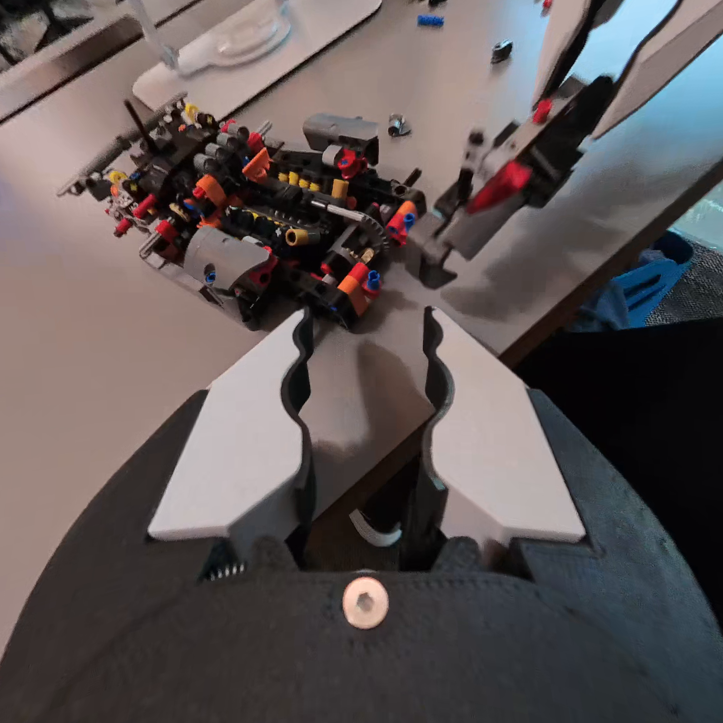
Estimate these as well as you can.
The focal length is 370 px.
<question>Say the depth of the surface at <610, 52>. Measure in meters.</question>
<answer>~0.220 m</answer>
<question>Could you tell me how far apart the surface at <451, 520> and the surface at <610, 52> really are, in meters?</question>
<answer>~0.304 m</answer>
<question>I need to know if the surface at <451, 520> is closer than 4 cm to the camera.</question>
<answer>no</answer>
